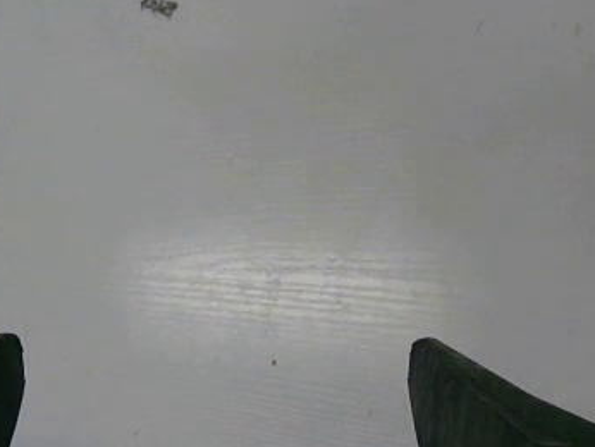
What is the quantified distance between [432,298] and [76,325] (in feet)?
0.75

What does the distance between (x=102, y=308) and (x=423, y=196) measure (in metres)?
0.21

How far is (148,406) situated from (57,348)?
0.08m

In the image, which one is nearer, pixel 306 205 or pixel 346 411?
pixel 346 411

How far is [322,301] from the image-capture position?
14.63 inches

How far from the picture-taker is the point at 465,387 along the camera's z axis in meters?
0.11

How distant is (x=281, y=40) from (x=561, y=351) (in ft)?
0.76

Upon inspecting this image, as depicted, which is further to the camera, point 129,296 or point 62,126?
point 62,126

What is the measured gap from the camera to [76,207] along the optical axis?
0.44 meters

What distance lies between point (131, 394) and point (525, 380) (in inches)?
8.89

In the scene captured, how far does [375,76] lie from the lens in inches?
15.08

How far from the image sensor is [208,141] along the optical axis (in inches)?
16.31

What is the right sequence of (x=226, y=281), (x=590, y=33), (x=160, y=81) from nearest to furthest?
(x=590, y=33) < (x=226, y=281) < (x=160, y=81)

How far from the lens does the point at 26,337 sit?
1.441 ft

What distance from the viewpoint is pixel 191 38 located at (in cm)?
43.2

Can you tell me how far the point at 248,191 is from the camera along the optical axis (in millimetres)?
399

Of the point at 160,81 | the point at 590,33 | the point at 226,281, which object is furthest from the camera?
the point at 160,81

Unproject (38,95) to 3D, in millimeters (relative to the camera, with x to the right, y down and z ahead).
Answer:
(-184, -91, 471)

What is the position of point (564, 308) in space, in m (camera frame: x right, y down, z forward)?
(0.126, 0.041, 0.329)

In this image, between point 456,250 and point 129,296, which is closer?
point 456,250

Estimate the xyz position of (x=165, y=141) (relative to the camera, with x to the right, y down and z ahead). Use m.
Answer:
(-0.084, -0.051, 0.426)

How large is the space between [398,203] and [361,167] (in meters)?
0.03

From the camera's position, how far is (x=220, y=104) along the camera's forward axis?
416 mm
